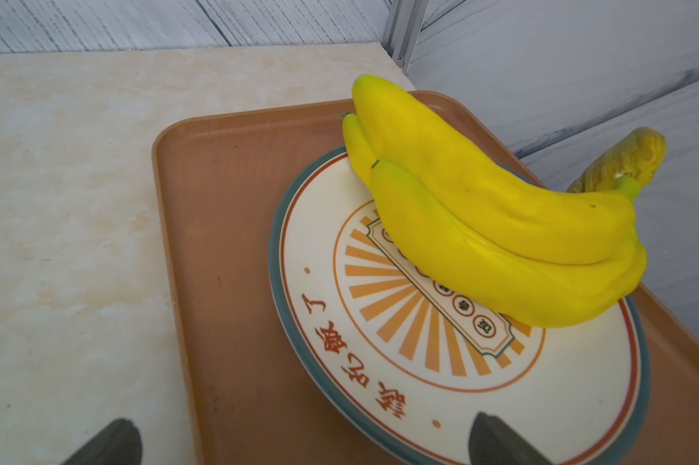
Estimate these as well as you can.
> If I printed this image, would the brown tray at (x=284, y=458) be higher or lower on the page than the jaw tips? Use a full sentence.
In the image, the brown tray at (x=284, y=458) appears lower than the jaw tips.
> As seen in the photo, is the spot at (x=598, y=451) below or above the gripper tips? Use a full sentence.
The spot at (x=598, y=451) appears below the gripper tips in the photo.
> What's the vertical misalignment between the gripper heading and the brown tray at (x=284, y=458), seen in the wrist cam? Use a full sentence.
For the arm to point straight at the brown tray at (x=284, y=458), its up/down shift in the gripper's own frame is 2.3 inches down.
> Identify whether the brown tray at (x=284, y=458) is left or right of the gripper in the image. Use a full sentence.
To bring the tool in line with the brown tray at (x=284, y=458), nudge it left.
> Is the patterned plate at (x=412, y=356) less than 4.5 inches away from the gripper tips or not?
yes
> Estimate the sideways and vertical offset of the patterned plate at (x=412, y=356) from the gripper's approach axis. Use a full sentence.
Aligning the claw with the patterned plate at (x=412, y=356) in the gripper frame takes 1.9 inches right and 1.6 inches down.
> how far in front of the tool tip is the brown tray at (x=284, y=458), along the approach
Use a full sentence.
Projected onto the approach axis, the distance from the fingertips to the brown tray at (x=284, y=458) comes to 1.0 inches.
